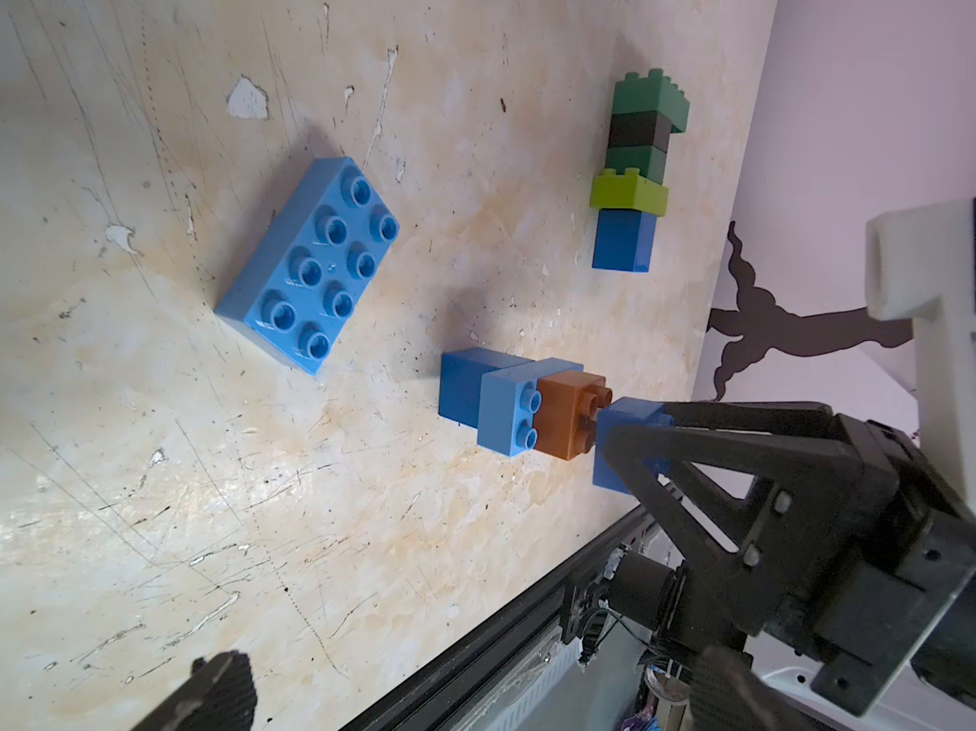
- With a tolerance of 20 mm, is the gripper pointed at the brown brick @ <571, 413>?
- no
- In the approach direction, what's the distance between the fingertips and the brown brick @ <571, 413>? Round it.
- 0.12 m
